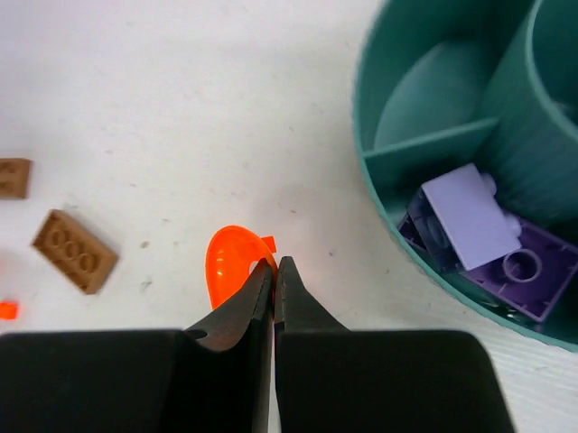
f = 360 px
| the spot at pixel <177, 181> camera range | 25 cm |
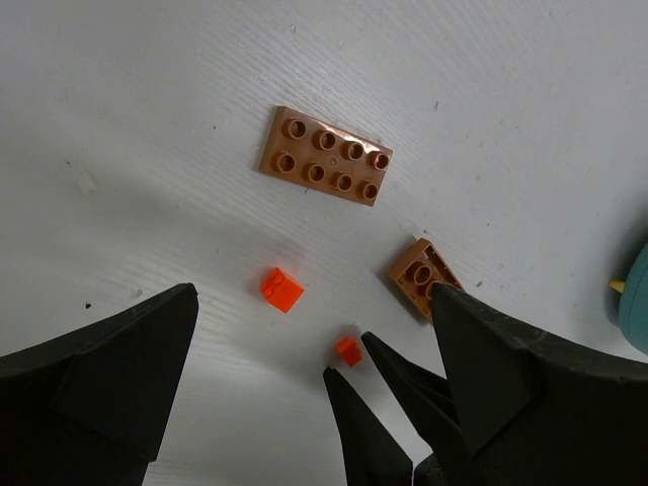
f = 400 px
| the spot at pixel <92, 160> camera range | 16 cm |
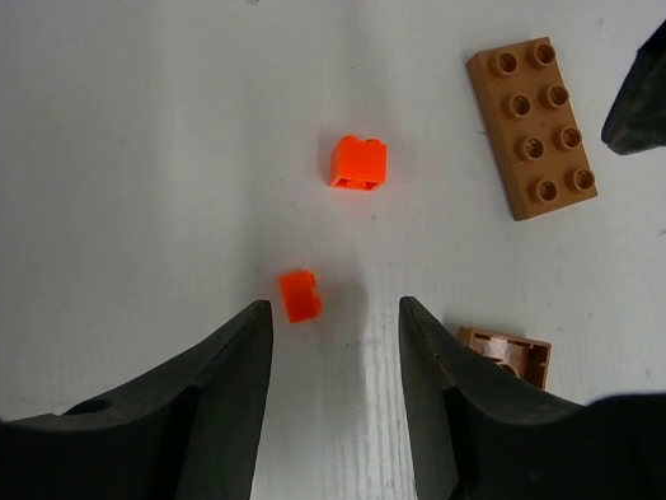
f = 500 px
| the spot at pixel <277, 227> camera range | 17 cm |
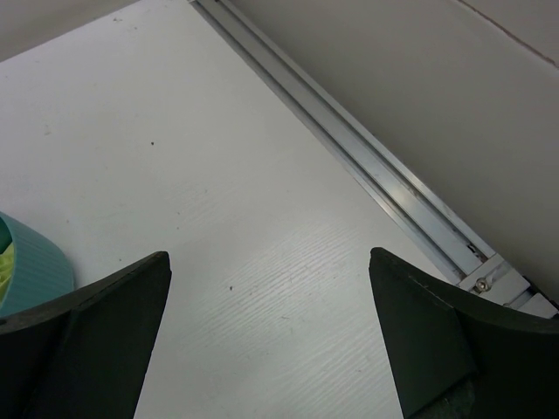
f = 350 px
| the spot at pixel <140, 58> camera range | 49 cm |
